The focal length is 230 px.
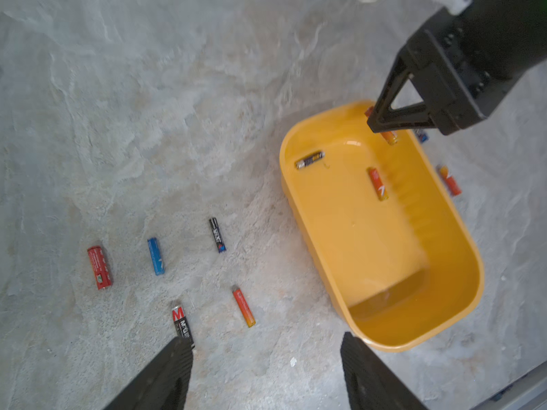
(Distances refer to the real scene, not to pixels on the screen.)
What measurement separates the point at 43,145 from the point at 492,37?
1.452 ft

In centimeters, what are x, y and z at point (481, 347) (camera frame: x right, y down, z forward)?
(25.9, 16.6, 28.4)

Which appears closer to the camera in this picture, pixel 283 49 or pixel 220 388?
pixel 220 388

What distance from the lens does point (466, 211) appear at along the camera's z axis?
0.328 metres

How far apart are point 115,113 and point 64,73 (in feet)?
0.292

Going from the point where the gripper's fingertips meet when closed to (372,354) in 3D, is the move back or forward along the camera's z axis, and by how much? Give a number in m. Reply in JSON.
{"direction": "back", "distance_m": 0.017}

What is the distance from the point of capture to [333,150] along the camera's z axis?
0.323m

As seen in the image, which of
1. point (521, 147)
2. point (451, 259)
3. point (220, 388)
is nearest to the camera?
point (220, 388)

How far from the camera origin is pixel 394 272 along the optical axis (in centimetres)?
29.2

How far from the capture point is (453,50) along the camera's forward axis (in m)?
0.151

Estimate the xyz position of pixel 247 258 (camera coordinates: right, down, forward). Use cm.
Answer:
(-3.3, 6.2, 28.0)

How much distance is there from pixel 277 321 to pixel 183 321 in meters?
0.105

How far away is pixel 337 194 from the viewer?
308mm

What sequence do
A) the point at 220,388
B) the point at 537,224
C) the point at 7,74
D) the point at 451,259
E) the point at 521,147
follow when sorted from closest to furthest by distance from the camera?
the point at 220,388, the point at 451,259, the point at 7,74, the point at 537,224, the point at 521,147

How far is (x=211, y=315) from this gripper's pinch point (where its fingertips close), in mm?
193

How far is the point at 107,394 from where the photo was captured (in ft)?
0.759

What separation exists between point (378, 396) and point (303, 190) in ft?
0.825

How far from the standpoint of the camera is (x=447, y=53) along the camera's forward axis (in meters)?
0.149

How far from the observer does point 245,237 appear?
0.939 ft

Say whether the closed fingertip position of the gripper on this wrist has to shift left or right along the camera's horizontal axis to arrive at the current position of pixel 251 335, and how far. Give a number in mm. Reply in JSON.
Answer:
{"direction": "left", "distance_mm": 24}

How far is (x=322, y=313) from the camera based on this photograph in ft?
0.895

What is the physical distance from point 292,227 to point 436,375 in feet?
0.776

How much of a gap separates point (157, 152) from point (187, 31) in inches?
7.19

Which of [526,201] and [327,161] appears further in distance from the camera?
[526,201]

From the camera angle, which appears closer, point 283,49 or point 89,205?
point 89,205

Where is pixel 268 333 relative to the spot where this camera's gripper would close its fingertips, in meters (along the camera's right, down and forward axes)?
(-0.005, 0.087, 0.168)

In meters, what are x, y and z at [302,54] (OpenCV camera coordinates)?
(0.044, -0.214, 0.358)
